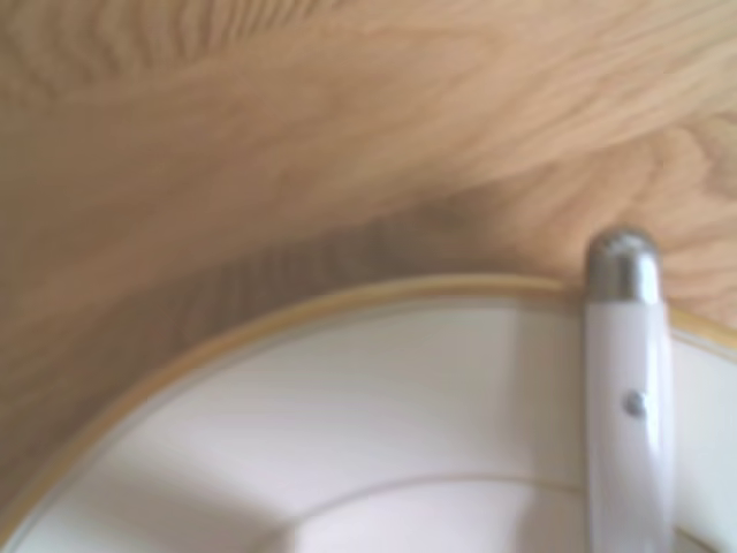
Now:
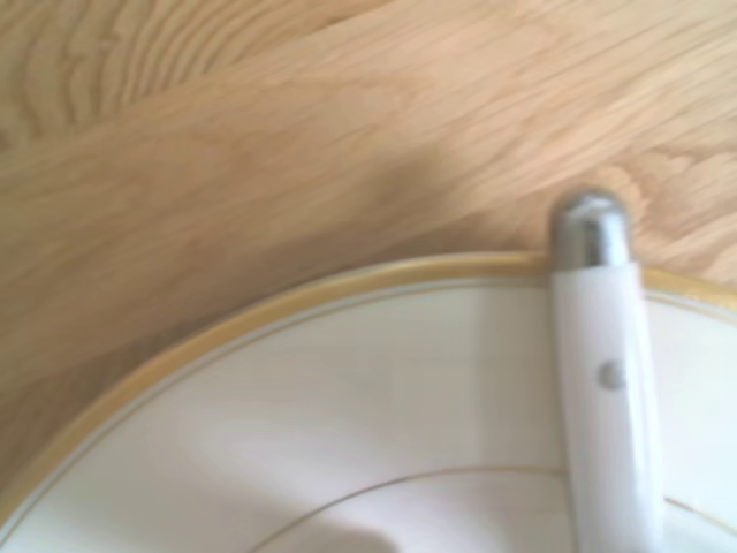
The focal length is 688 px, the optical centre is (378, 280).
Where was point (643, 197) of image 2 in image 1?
[706, 159]
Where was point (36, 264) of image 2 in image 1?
[141, 183]
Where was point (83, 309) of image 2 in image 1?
[183, 227]
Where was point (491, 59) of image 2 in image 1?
[574, 19]
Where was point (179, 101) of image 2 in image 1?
[281, 41]
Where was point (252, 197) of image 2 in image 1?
[344, 134]
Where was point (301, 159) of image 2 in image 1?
[390, 102]
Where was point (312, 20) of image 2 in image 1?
out of view
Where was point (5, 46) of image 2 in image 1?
out of view
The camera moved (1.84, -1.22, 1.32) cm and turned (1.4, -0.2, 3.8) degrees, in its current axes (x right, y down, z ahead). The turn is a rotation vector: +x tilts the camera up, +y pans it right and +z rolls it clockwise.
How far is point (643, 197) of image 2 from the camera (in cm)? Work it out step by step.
In image 1: (706, 159)
Lens distortion: small
Corrected for the turn = (706, 159) rotated by (-1.4, 0.2, -3.8) degrees = (699, 155)
Disparity in x = 699 - 643 = 56 px
Pixels from centre = 699 - 378 = 321 px
Depth = (focal length · move right - pixels from centre · move ahead) / disparity = (688 · 1.84 - 321 · 1.32) / 56 = (1265.92 - 423.72) / 56 = 842.2 / 56 = 15.0 cm
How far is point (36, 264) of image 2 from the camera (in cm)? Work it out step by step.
In image 1: (141, 183)
Lens distortion: small
Corrected for the turn = (141, 183) rotated by (-1.4, 0.2, -3.8) degrees = (139, 216)
Disparity in x = 139 - 36 = 103 px
Pixels from centre = 139 - 378 = -239 px
Depth = (focal length · move right - pixels from centre · move ahead) / disparity = (688 · 1.84 - (-239) · 1.32) / 103 = (1265.92 - (-315.48)) / 103 = 1581.4 / 103 = 15.4 cm
